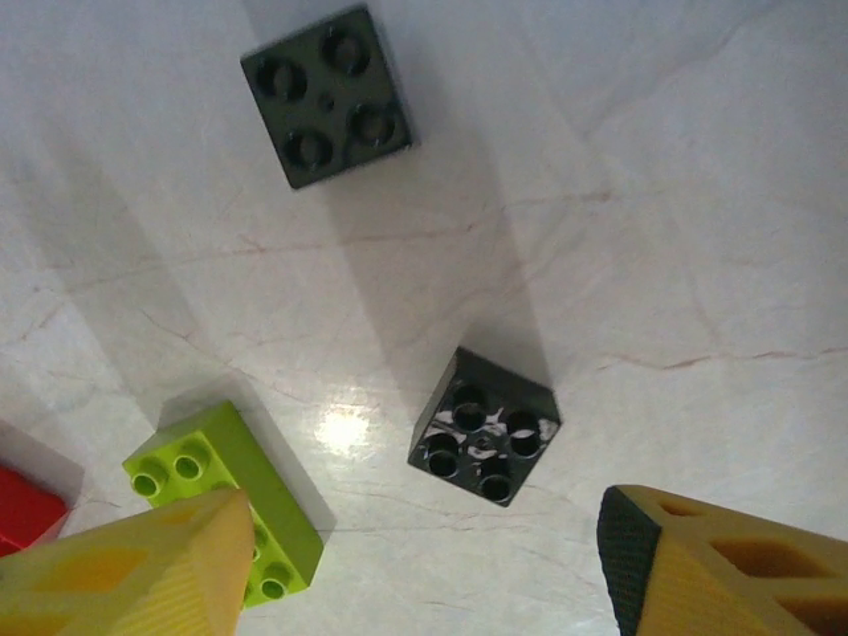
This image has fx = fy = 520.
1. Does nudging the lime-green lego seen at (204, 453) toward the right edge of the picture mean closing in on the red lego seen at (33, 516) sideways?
no
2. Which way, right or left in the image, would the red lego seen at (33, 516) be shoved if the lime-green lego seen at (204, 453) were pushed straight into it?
left
